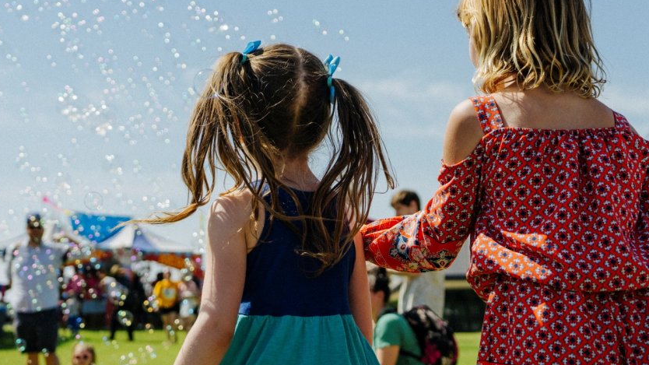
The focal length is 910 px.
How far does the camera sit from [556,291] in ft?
6.17

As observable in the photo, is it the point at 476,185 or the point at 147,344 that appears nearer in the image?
the point at 476,185

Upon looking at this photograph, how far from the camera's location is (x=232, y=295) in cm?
196

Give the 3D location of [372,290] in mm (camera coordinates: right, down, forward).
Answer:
(282, 642, 5430)

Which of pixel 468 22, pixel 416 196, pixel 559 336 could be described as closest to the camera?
pixel 559 336

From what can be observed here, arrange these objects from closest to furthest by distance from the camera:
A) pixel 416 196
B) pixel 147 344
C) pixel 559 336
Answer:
pixel 559 336, pixel 416 196, pixel 147 344

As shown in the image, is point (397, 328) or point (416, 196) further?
point (416, 196)

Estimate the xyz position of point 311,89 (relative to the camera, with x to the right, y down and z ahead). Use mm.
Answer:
(-30, -217, 2109)

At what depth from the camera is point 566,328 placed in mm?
1849

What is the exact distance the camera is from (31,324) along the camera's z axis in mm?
7421

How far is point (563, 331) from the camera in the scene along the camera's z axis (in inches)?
72.7

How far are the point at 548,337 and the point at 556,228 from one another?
0.22 meters

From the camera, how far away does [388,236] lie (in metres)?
2.26

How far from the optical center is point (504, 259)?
75.8 inches

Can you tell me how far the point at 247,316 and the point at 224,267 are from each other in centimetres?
14

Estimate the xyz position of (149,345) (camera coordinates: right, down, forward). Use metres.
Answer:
(-3.16, 2.95, 16.34)

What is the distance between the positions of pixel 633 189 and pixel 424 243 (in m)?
0.48

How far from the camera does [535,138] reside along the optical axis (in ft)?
6.49

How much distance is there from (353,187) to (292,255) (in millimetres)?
234

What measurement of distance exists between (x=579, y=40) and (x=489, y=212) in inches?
17.3

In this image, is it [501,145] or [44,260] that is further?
[44,260]

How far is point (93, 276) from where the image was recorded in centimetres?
1679

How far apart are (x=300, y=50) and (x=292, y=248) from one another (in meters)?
0.48
